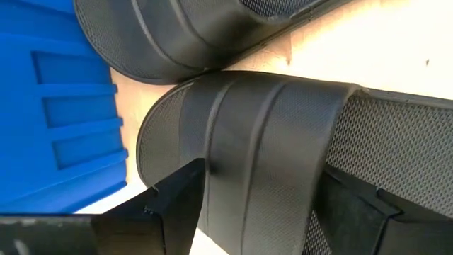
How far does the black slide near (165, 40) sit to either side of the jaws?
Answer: 4.1 cm left
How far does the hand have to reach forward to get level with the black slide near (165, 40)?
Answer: about 2.5 cm
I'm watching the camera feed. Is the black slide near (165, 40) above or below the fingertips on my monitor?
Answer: above
